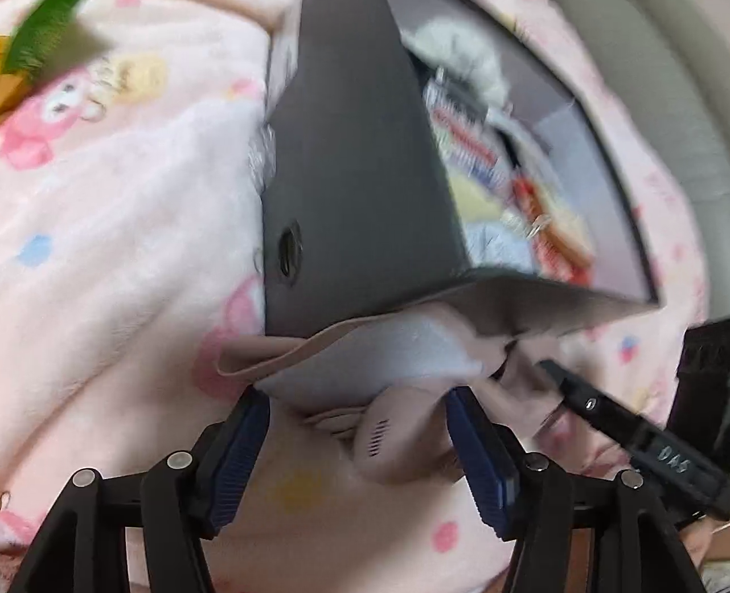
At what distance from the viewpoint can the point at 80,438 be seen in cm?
8.3

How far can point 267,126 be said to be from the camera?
155 millimetres

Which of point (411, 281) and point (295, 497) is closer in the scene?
point (411, 281)

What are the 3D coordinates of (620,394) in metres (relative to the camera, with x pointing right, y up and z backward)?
(0.272, -0.101, -0.289)

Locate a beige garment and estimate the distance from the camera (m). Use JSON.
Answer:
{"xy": [403, 433], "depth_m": 0.109}

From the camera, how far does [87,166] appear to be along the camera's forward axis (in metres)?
0.108

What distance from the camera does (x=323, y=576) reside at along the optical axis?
11.6cm

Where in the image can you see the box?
(352, 159)

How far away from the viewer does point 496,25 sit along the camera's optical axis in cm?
19.7

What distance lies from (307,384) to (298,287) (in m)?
0.032

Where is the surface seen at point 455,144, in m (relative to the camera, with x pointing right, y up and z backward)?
(0.057, 0.094, -0.199)

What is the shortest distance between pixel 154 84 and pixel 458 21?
209mm

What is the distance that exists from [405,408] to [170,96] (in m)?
0.177

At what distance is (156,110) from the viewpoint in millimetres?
130

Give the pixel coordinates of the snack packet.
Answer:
(9, 73)

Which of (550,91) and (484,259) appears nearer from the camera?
(484,259)

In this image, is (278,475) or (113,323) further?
(278,475)

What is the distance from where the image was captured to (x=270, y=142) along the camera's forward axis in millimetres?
150

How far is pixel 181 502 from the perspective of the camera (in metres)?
0.058

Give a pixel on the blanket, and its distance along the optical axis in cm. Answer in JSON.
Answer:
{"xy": [72, 227], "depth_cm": 9.8}

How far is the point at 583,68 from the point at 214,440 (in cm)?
73.9
